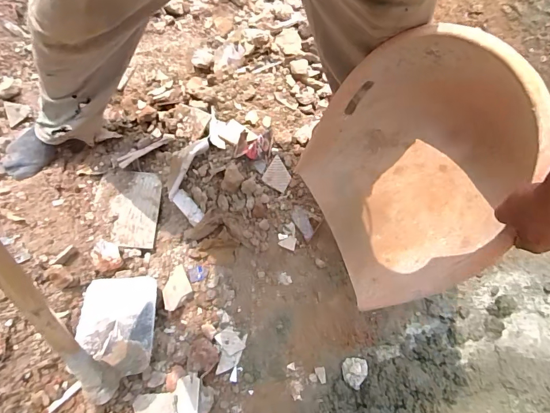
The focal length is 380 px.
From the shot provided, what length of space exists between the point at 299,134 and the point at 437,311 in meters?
0.54

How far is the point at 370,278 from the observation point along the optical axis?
710mm

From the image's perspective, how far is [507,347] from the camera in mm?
872

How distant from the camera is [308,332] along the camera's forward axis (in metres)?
0.88

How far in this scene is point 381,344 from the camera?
89.5 centimetres

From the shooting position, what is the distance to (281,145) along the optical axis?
3.218ft

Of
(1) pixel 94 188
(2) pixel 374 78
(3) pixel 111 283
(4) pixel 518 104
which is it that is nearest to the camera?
(4) pixel 518 104

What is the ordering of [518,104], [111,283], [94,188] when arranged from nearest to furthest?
[518,104] → [111,283] → [94,188]

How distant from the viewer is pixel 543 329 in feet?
2.95

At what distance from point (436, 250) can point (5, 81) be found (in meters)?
1.07

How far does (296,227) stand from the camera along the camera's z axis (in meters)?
0.94

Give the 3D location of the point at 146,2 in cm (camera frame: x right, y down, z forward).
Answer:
(-19.4, -30.6, 56.9)

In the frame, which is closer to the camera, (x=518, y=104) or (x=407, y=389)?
(x=518, y=104)

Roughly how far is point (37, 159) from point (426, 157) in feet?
2.92

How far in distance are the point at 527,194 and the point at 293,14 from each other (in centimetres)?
85.7

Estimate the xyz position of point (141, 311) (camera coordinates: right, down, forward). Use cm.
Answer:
(-29.3, 22.9, 82.6)

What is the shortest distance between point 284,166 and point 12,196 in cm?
64.5

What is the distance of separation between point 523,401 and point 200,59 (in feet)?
3.67

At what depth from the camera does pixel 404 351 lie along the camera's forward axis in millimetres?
883

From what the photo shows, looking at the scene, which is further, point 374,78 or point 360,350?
point 360,350

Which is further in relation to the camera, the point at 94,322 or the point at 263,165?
the point at 263,165

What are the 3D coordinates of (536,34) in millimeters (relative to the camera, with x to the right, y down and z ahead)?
(719, -473, 1089)

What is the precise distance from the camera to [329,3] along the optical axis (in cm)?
67.5
